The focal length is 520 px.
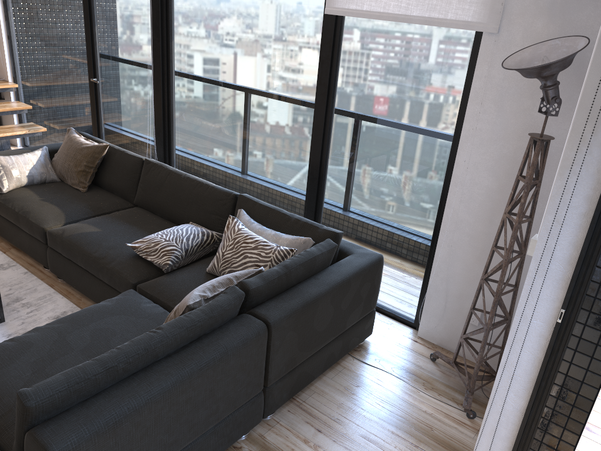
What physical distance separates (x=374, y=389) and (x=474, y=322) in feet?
2.32

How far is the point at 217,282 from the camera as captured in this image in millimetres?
2402

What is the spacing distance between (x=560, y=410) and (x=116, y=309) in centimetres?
199

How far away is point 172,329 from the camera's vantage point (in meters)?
1.98

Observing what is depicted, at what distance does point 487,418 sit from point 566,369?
0.39m

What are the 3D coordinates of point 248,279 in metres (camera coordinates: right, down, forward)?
(-0.23, 0.21, 2.34)

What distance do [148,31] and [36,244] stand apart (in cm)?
192

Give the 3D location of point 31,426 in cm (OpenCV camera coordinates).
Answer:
(-84, 61, 164)

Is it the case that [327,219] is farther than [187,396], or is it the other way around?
[327,219]

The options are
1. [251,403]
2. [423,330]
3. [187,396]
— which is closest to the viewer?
[187,396]

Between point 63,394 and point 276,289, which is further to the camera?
point 276,289

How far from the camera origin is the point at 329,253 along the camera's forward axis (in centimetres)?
273

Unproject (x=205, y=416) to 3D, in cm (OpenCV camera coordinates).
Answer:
(-38, 73, 207)

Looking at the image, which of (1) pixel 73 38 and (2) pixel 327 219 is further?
(1) pixel 73 38

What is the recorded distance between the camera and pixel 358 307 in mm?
2887

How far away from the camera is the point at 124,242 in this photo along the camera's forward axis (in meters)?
3.24

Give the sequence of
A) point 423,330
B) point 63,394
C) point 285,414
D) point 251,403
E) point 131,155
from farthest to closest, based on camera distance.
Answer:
point 131,155, point 423,330, point 285,414, point 251,403, point 63,394

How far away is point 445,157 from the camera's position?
2.92 m

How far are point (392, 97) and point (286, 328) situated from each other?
59.7 inches

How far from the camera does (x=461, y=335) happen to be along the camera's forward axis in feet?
9.31

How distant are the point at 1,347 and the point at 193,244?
1155 millimetres

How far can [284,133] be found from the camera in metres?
3.61

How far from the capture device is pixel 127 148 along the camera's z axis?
4840 mm
